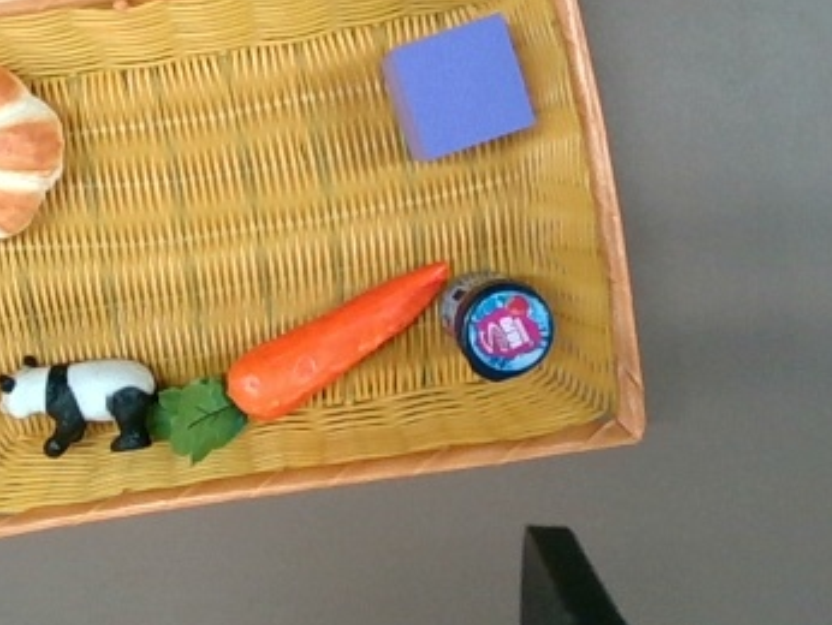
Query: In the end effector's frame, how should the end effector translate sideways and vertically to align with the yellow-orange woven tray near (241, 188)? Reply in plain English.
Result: The in-plane displacement from the gripper axis to the yellow-orange woven tray near (241, 188) amounts to 2.8 centimeters left and 5.2 centimeters up.
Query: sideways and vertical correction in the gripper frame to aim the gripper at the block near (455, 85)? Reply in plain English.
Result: In the gripper's frame, pointing the fingers straight at the block near (455, 85) calls for a shift of 8.7 centimeters right and 10.8 centimeters up.
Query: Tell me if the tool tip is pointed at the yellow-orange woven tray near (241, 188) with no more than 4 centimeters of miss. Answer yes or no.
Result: No.
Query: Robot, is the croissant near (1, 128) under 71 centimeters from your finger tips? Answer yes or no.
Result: Yes.
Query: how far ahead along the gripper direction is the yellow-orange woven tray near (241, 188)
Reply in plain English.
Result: The approach-axis offset between the TCP and the yellow-orange woven tray near (241, 188) is 38.7 centimeters.
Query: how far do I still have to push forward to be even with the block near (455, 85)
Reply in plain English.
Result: In the gripper's forward direction, the gap from the tips to the block near (455, 85) measures 32.6 centimeters.
